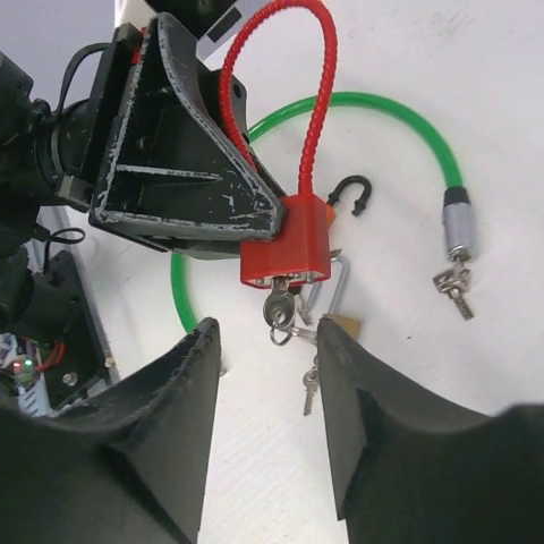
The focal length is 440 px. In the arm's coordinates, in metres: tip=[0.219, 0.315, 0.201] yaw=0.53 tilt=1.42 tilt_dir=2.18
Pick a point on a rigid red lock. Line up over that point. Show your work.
Rigid red lock: at (298, 255)
Spot straight below the gripper: (393, 427)
Gap right in the picture ≈ 0.012 m, ignoring height (the point only appears left of the landing spot because of the viewpoint)
Gap up in the picture ≈ 0.026 m
Picture right, in the arm's axes = (cos(yaw), sin(yaw)) = (cos(0.53), sin(0.53)) = (0.863, 0.506)
Picture up, in the arm's axes = (-sin(yaw), cos(yaw)) = (-0.506, 0.863)
Move = gap right × picture right + gap up × picture up = 0.012 × (0.863, 0.506) + 0.026 × (-0.506, 0.863) = (-0.003, 0.029) m
Target = tip + move = (0.219, 0.315) + (-0.003, 0.029) = (0.216, 0.344) m
Distance to move = √((-0.003)² + 0.029²) = 0.029 m
Lined up before moving (within 0.02 m)? 0.029 ≥ 0.02, so no
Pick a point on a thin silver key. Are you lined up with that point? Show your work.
Thin silver key: at (308, 376)
Spot straight below the gripper: (393, 427)
Gap right in the picture ≈ -0.057 m
Gap up in the picture ≈ 0.041 m
Picture right, in the arm's axes = (cos(yaw), sin(yaw)) = (cos(0.53), sin(0.53)) = (0.863, 0.506)
Picture up, in the arm's axes = (-sin(yaw), cos(yaw)) = (-0.506, 0.863)
Move = gap right × picture right + gap up × picture up = -0.057 × (0.863, 0.506) + 0.041 × (-0.506, 0.863) = (-0.070, 0.007) m
Target = tip + move = (0.219, 0.315) + (-0.070, 0.007) = (0.149, 0.322) m
Distance to move = √((-0.070)² + 0.007²) = 0.070 m
Lined up (within 0.02 m)? 0.070 ≥ 0.02, so no
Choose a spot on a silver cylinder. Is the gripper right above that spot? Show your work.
Silver cylinder: at (459, 229)
Spot straight below the gripper: (393, 427)
Gap right in the picture ≈ 0.069 m
Gap up in the picture ≈ 0.126 m
Picture right, in the arm's axes = (cos(yaw), sin(yaw)) = (cos(0.53), sin(0.53)) = (0.863, 0.506)
Picture up, in the arm's axes = (-sin(yaw), cos(yaw)) = (-0.506, 0.863)
Move = gap right × picture right + gap up × picture up = 0.069 × (0.863, 0.506) + 0.126 × (-0.506, 0.863) = (-0.004, 0.144) m
Target = tip + move = (0.219, 0.315) + (-0.004, 0.144) = (0.215, 0.459) m
Distance to move = √((-0.004)² + 0.144²) = 0.144 m
Lined up (within 0.02 m)? 0.144 ≥ 0.02, so no
